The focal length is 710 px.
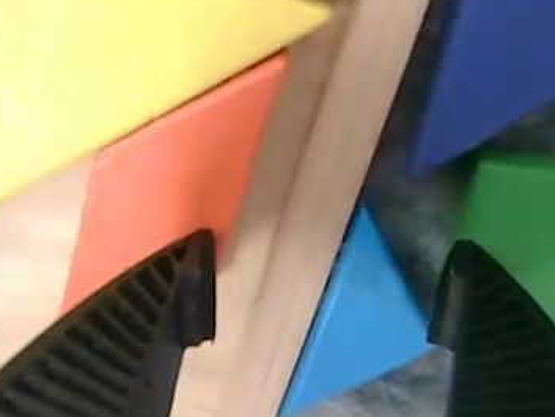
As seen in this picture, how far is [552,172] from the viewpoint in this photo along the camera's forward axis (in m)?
0.124

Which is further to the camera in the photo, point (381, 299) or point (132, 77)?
point (381, 299)

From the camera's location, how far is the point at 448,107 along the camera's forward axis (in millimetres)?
119

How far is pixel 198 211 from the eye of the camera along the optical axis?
126 mm

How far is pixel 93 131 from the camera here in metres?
0.116

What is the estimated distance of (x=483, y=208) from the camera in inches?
5.03

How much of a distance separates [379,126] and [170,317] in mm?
46

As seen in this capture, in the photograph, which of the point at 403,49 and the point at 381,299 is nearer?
the point at 403,49

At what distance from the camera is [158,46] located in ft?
0.359

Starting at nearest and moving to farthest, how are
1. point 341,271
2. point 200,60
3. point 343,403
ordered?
point 200,60, point 341,271, point 343,403

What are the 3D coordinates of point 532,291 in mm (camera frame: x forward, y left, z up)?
(135, -46, -15)

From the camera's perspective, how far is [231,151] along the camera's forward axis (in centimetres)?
12.0

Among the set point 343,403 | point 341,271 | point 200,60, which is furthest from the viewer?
point 343,403

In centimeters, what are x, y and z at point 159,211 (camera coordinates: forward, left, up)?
(12.5, 2.1, -0.1)

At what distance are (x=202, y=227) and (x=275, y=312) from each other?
24mm

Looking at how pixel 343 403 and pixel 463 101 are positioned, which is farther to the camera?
pixel 343 403

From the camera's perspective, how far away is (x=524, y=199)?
0.415 ft

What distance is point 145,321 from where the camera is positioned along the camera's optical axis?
0.105 meters

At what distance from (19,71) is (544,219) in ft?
0.304

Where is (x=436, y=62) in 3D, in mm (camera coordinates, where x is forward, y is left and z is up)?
(121, -27, 25)

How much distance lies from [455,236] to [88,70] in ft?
0.237

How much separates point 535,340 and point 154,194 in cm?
6.4

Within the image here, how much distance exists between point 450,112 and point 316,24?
28mm
